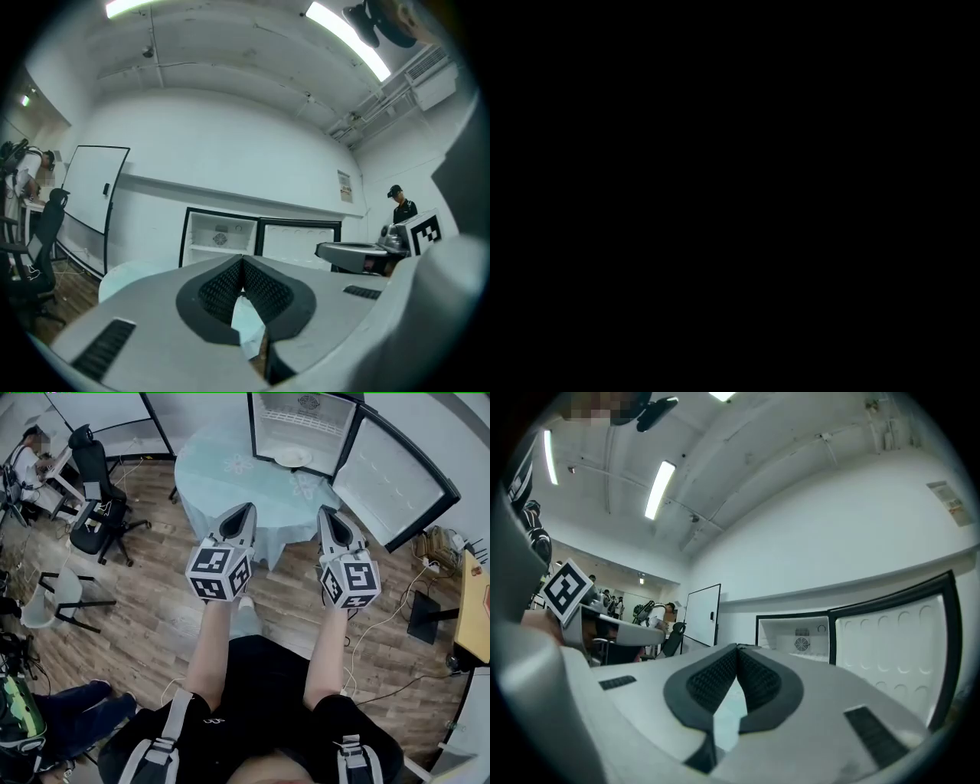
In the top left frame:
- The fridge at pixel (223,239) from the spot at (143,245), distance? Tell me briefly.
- Straight line: 97.0 centimetres.
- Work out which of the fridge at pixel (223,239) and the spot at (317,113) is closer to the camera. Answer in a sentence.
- The fridge at pixel (223,239) is closer to the camera.
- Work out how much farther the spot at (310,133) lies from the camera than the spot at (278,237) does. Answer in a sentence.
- The gap is 119.8 centimetres.
